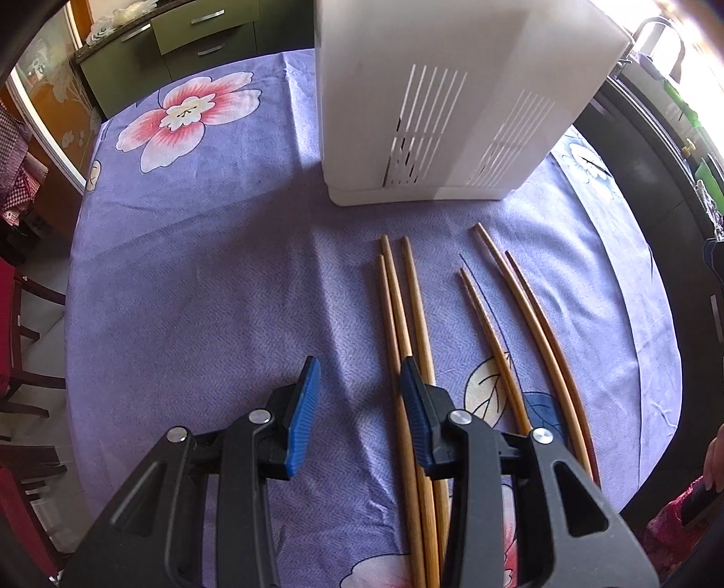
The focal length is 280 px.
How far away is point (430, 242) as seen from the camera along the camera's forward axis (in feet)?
0.520

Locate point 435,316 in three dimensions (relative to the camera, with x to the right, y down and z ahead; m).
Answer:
(0.041, 0.010, 0.144)

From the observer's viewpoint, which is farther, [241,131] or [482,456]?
[241,131]

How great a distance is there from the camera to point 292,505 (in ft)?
0.348

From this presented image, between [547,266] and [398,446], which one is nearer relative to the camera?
[398,446]

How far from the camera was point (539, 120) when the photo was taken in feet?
0.318

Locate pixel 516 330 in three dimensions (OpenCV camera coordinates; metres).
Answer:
(0.094, 0.020, 0.146)

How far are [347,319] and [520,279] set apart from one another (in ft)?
0.363

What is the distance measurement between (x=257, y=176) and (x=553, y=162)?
274mm

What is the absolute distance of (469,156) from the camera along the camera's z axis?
127 mm

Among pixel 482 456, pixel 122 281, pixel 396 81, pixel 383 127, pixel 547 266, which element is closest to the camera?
pixel 482 456

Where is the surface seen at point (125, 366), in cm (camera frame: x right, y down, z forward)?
(-13.9, 4.1, 11.8)

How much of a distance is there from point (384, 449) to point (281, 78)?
0.323m

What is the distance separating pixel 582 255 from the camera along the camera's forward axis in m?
0.171

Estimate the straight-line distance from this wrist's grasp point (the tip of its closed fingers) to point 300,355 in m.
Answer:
0.029

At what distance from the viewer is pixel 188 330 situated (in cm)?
12.9

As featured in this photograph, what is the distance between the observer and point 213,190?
15.9cm

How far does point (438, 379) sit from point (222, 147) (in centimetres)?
21.8

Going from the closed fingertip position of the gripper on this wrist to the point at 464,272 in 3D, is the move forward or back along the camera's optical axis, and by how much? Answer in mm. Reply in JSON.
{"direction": "forward", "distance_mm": 21}

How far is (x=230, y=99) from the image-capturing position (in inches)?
7.74

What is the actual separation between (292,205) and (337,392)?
110 millimetres

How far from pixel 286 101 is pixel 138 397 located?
0.250 meters

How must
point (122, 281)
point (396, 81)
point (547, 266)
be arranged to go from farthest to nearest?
point (547, 266)
point (122, 281)
point (396, 81)

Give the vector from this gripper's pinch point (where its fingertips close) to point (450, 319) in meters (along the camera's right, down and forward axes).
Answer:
(0.050, -0.023, 0.014)

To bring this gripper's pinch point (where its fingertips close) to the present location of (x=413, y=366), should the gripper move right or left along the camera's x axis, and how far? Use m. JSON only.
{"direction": "right", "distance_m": 0.022}

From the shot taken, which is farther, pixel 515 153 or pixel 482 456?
pixel 515 153

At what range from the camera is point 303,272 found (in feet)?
0.477
